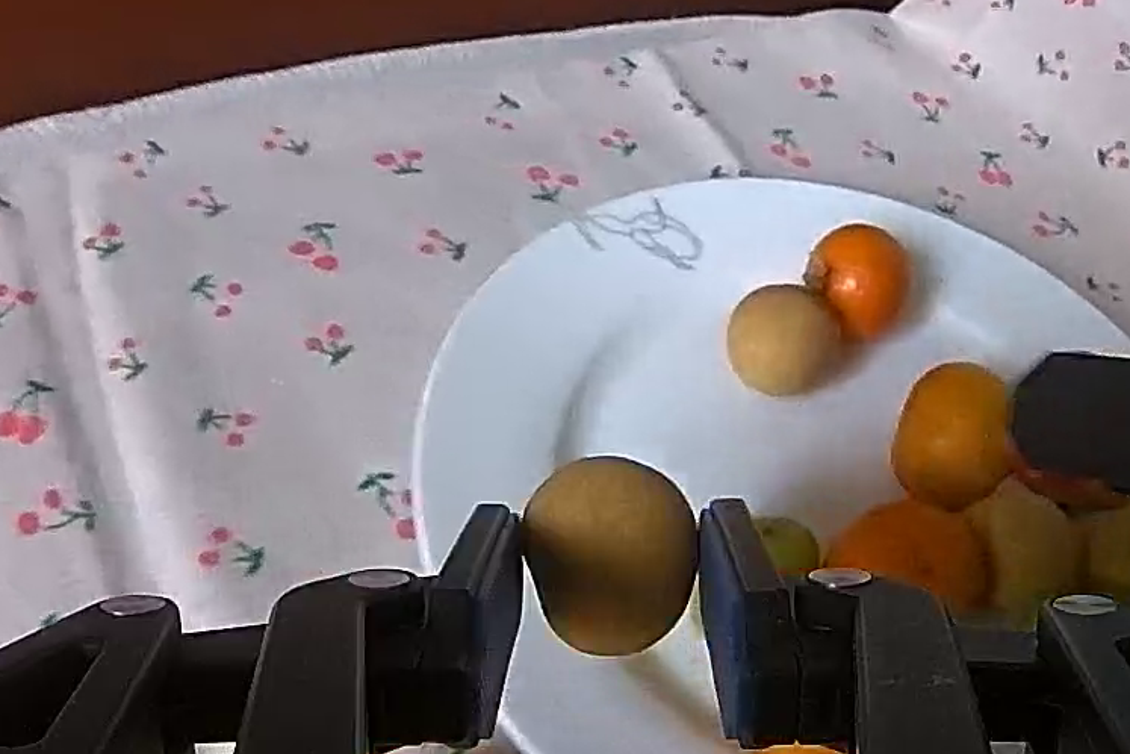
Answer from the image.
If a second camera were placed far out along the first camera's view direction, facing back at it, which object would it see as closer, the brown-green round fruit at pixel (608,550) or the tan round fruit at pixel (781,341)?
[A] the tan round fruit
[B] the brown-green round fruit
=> A
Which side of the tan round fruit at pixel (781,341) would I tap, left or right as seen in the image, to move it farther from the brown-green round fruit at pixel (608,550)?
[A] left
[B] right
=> A
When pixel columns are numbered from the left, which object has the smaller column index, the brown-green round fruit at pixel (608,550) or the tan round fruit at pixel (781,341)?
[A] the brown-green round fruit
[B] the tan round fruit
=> A
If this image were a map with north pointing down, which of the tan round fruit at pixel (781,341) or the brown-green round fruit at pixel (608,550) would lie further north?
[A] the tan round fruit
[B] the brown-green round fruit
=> B
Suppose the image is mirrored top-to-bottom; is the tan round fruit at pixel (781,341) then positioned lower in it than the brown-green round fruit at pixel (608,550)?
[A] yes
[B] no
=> A
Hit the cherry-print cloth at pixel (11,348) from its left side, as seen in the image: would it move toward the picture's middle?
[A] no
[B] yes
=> B
